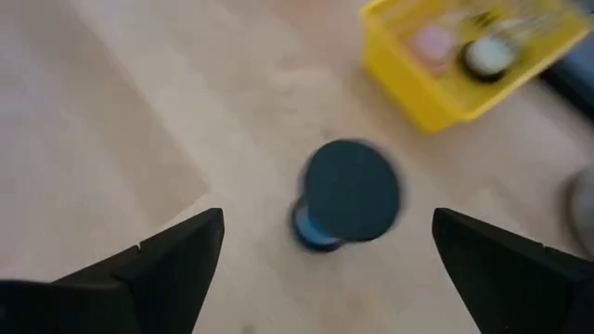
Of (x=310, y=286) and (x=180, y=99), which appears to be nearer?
(x=310, y=286)

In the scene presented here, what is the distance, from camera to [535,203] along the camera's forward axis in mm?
240

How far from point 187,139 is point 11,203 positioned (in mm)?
126

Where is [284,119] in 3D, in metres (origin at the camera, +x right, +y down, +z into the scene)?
(-0.012, -0.040, 0.248)

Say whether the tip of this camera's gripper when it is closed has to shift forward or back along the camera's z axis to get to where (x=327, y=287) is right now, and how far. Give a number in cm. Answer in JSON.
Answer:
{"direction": "forward", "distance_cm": 9.8}

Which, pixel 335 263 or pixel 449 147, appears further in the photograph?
pixel 449 147

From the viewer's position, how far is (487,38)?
0.862 ft

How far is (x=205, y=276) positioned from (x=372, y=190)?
0.072m

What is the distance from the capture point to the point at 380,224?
0.395ft

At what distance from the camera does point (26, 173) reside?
8.52 inches

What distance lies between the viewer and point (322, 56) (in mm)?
272

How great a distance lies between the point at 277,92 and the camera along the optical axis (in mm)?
256

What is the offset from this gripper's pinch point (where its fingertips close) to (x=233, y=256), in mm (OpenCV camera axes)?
(-56, 43, 100)

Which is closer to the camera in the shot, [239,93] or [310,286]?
[310,286]

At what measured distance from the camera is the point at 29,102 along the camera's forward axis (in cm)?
23.4

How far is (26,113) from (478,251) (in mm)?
307

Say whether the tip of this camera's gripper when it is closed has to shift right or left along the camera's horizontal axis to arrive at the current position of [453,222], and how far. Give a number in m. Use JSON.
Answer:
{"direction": "right", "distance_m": 0.038}

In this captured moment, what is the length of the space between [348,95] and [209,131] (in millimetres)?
121

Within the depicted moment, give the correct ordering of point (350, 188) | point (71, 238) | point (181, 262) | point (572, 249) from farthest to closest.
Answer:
1. point (572, 249)
2. point (71, 238)
3. point (350, 188)
4. point (181, 262)

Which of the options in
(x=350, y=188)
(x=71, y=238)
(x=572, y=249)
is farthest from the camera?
(x=572, y=249)

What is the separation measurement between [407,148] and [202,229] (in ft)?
0.659

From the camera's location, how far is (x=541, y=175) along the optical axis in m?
0.249

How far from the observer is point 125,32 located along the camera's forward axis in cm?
26.3

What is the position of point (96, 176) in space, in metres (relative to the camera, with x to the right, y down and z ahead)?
(-0.150, 0.007, 0.220)

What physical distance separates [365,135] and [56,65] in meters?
0.262

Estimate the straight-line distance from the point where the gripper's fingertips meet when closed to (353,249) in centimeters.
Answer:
11.9

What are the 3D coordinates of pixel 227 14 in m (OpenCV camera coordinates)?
(-0.067, -0.143, 0.279)
